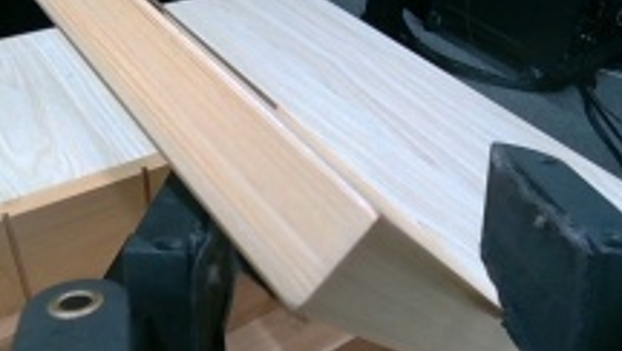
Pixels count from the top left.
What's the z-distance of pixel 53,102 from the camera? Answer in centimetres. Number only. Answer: 49.3
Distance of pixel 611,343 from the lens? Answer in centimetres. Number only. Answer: 7.5
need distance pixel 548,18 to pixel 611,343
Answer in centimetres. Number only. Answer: 178.1
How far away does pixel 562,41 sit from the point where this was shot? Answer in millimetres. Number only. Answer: 1689
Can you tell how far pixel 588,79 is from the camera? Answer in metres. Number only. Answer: 1.831
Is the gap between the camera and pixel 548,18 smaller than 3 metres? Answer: yep
